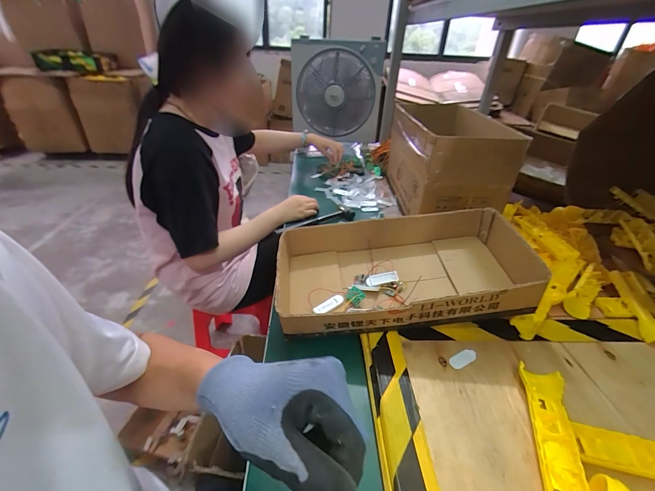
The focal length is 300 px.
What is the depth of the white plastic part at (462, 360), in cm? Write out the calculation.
Edges: (450, 366), (475, 351)
Real size: about 4.4 cm
Size in pixels = sqrt((475 - 450)^2 + (366 - 351)^2) = 29 px
Distance = focal length * real size / size in pixels = 300 * 4.4 / 29 = 45.5 cm
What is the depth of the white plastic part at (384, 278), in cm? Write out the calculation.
Edges: (365, 282), (398, 275)
Real size: about 6.3 cm
Size in pixels = sqrt((398 - 365)^2 + (282 - 275)^2) = 34 px
Distance = focal length * real size / size in pixels = 300 * 6.3 / 34 = 55.6 cm
